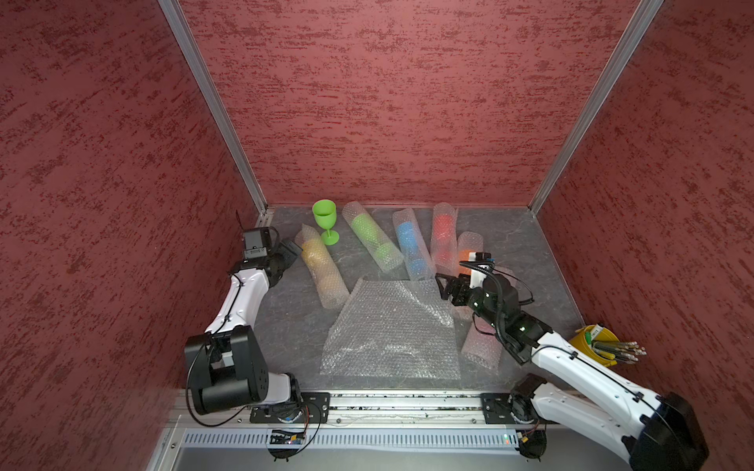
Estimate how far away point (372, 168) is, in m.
1.101
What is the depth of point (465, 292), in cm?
70.8
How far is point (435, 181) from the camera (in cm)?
115.4
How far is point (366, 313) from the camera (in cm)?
92.5
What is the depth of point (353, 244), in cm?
110.8
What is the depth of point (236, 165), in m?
1.068
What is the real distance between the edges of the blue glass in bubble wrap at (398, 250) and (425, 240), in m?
0.104
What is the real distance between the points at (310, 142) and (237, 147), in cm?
26.1
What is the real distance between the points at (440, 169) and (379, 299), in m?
0.545
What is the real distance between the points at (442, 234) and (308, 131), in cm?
59.6
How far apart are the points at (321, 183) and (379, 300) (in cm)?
54.4
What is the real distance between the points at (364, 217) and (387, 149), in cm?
26.3
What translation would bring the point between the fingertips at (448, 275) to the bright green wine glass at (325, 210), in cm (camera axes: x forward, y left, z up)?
23.7, 40.0, 20.3
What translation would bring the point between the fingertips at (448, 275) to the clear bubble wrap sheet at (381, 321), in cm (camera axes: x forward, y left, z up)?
10.0, 19.2, -16.1
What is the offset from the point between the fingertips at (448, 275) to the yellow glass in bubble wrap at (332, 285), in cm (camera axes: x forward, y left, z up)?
9.1, 34.8, -4.6
